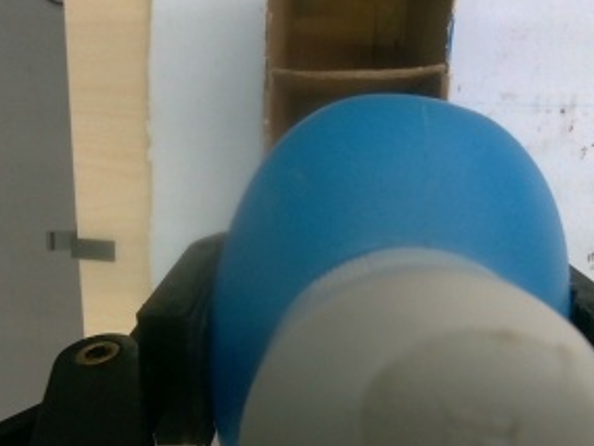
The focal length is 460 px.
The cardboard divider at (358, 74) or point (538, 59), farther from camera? Point (538, 59), I'd say.
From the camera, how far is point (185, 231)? Somewhere near 442 millimetres.
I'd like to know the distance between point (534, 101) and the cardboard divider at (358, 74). Estimated: 231 millimetres.
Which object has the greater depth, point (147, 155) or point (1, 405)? Point (1, 405), by depth.
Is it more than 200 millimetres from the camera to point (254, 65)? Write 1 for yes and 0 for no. 1
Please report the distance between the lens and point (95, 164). Roughly 452 millimetres from the viewpoint.
